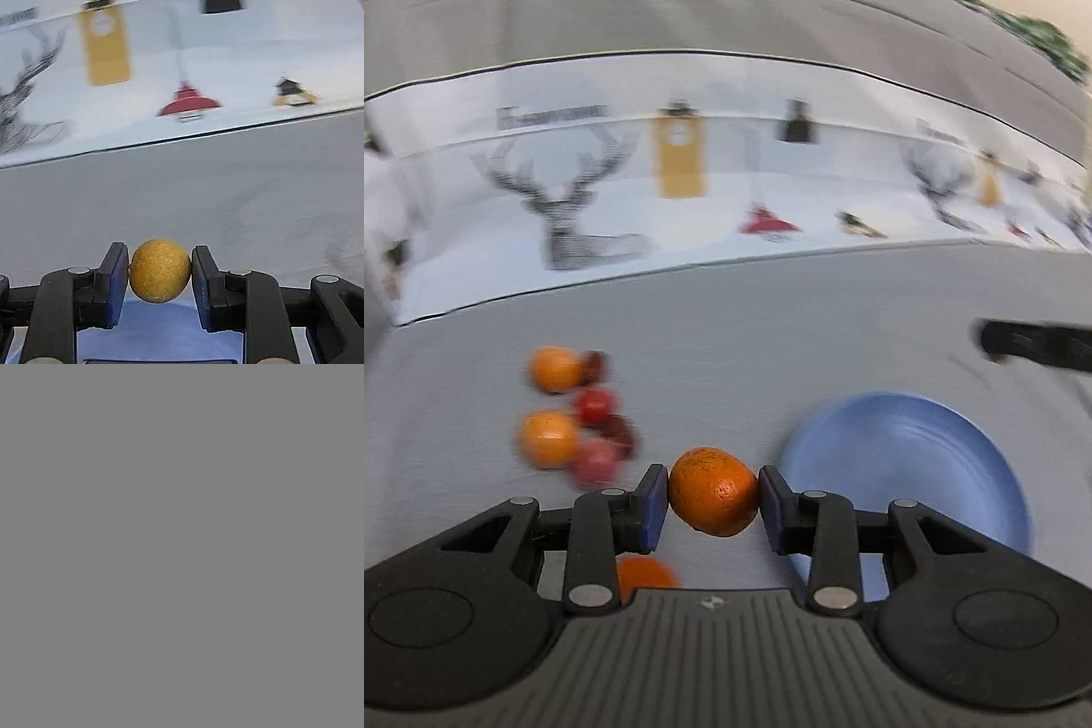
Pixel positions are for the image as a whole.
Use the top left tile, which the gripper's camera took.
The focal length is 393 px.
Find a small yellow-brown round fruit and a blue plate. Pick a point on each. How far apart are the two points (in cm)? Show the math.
Small yellow-brown round fruit: pixel (159, 270), depth ≈ 12.9 cm
Blue plate: pixel (159, 332), depth ≈ 25.0 cm
Offset across the image ≈ 8.0 cm
Depth offset = 25.0 - 12.9 = 12.1 cm
Distance = sqrt(offset across the image^2 + depth offset^2) = sqrt(8.0^2 + 12.1^2) = 14.5 cm
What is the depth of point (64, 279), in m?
0.097
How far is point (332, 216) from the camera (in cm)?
32.0
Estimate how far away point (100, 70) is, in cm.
52.7
